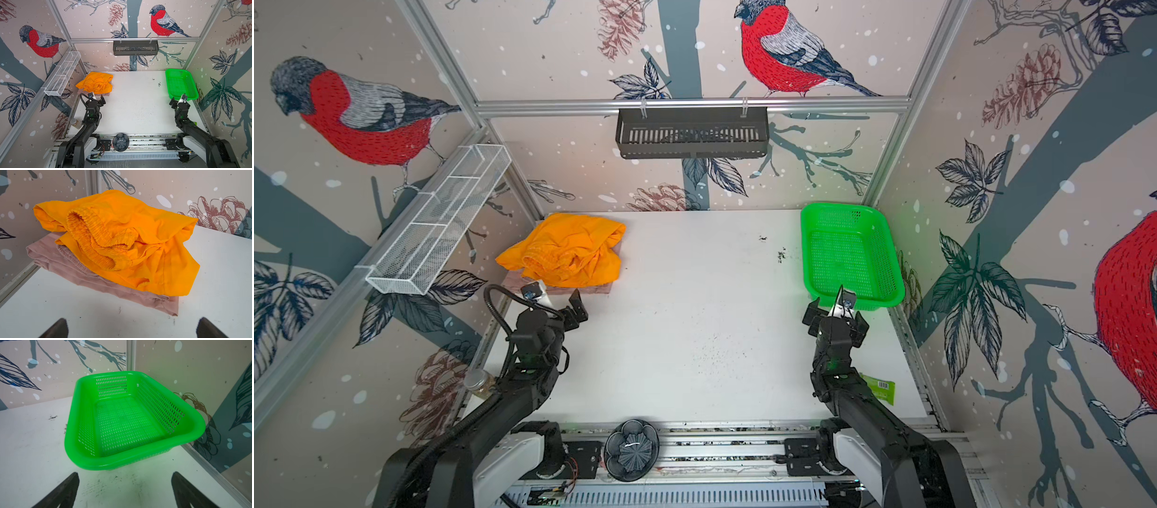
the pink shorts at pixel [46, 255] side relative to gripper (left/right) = left
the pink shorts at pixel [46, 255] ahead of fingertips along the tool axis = 7.2 in
